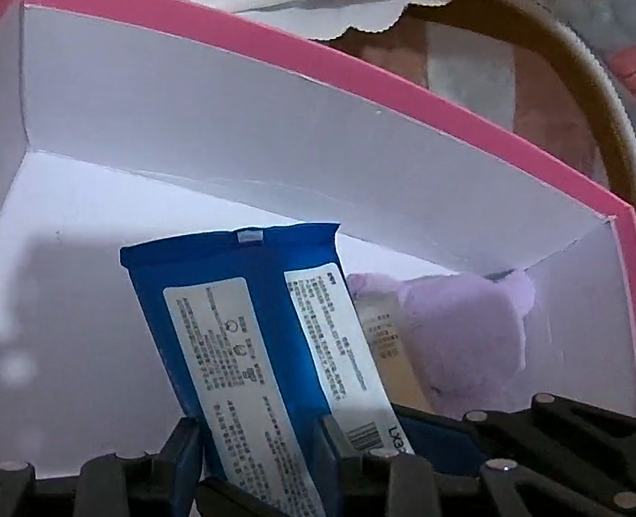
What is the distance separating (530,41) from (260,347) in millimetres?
211

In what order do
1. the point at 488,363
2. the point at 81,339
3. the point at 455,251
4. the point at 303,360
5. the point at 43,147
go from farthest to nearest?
the point at 455,251
the point at 488,363
the point at 43,147
the point at 81,339
the point at 303,360

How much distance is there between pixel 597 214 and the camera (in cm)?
24.2

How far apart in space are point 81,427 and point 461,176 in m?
0.19

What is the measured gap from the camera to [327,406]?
0.16 m

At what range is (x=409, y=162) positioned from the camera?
0.743 feet

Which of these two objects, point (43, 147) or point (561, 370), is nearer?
point (43, 147)

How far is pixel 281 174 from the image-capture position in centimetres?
24.2

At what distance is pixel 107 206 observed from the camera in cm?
23.5

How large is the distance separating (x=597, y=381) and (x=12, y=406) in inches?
10.18

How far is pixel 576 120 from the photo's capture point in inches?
10.16

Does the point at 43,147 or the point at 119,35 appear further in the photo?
the point at 43,147

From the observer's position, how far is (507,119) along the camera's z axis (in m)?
0.30

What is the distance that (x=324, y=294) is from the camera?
179mm

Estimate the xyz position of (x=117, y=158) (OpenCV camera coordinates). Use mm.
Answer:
(-93, -48, 238)

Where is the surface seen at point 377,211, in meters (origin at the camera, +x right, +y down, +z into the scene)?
(0.029, -0.023, 0.261)

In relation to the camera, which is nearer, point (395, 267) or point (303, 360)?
point (303, 360)

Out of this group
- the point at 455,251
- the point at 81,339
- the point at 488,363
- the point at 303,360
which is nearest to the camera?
the point at 303,360

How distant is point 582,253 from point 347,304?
153mm

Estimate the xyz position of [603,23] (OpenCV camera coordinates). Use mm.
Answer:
(132, -108, 204)

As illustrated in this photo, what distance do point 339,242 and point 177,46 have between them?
0.447 ft

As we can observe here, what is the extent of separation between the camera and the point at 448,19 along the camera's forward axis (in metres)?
0.29

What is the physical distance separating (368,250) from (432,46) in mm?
138
